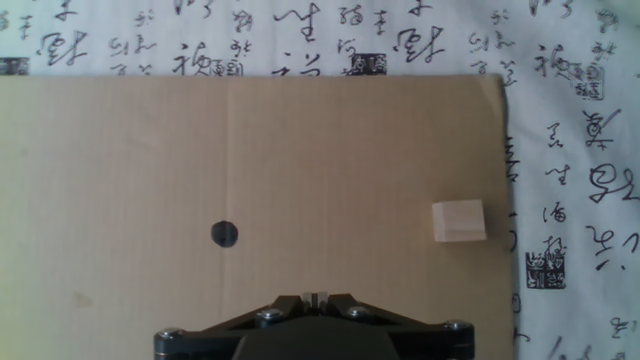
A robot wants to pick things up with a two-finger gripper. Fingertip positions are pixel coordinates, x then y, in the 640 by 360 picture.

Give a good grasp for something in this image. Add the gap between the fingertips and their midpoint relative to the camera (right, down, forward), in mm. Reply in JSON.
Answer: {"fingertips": [[420, 223], [486, 221]], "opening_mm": 51, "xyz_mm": [102, 36, 352]}

